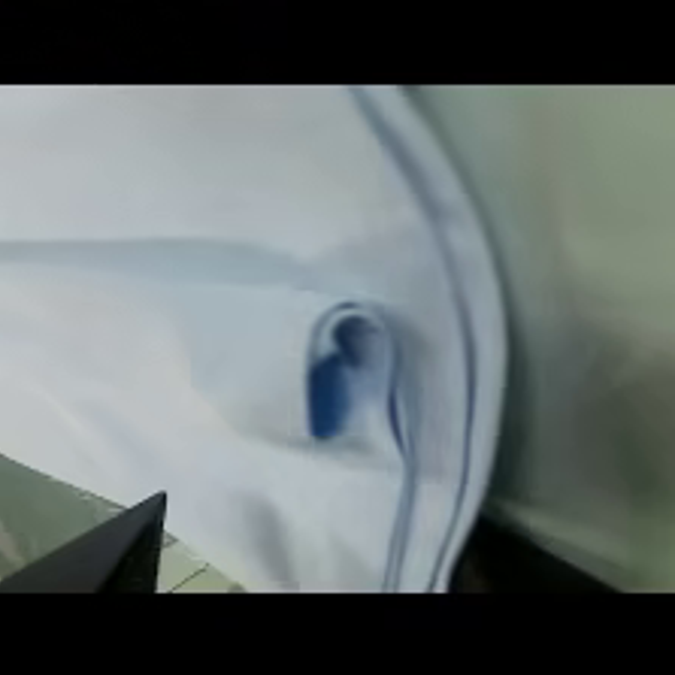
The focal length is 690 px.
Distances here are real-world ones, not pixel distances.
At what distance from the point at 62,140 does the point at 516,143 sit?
140 millimetres

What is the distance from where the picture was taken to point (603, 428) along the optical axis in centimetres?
14.1

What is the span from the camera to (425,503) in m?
0.184

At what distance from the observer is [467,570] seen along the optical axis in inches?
6.45

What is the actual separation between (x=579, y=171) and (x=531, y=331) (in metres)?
0.034

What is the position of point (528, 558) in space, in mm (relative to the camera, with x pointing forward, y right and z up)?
(148, 40, -47)

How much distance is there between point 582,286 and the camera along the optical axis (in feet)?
0.420

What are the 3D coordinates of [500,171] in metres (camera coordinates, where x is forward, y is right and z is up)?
(0.127, 0.029, 0.029)

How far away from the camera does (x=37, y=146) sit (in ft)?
0.698

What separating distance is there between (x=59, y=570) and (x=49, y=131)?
0.132m

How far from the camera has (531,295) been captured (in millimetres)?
135

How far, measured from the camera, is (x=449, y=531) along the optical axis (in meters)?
0.175

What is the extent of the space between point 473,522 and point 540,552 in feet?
0.067

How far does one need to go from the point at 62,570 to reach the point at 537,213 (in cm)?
11.4

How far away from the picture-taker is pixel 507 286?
138 millimetres

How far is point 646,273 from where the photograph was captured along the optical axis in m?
0.120

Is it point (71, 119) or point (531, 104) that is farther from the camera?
point (71, 119)

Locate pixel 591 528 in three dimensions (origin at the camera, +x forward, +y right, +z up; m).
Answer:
(0.156, 0.056, -0.042)

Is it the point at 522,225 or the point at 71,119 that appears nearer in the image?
the point at 522,225
